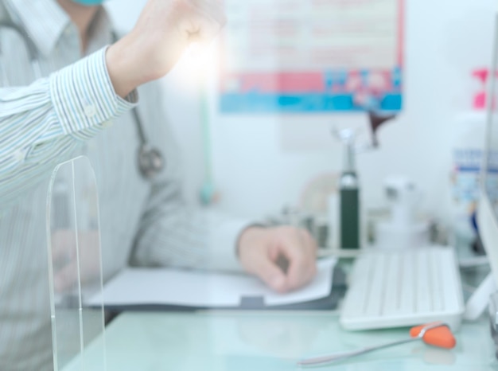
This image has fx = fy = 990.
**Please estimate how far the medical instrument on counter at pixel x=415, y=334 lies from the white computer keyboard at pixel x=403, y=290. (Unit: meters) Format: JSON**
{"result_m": 0.12}

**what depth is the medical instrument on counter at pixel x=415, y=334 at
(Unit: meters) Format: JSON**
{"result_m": 1.06}

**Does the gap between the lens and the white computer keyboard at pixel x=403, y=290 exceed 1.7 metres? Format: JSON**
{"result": false}

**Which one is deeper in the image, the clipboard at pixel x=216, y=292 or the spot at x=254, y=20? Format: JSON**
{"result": "spot at x=254, y=20"}

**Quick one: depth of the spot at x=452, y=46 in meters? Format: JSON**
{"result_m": 1.54}

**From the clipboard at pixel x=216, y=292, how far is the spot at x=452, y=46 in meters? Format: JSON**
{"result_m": 0.59}

